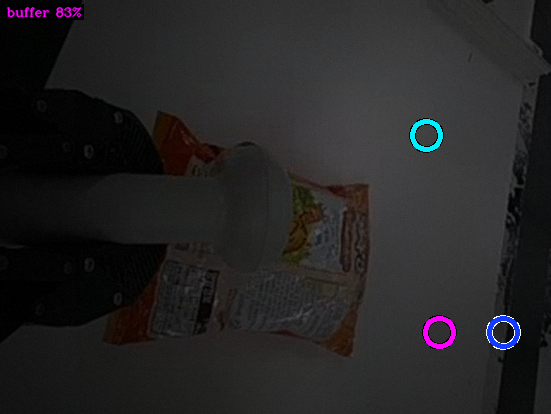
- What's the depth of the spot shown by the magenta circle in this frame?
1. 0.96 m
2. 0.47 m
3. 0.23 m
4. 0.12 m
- 2
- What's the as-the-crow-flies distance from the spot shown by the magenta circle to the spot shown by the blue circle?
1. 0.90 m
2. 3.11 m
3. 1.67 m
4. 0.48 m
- 3
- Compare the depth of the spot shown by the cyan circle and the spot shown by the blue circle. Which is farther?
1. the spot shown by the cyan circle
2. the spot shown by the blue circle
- 2
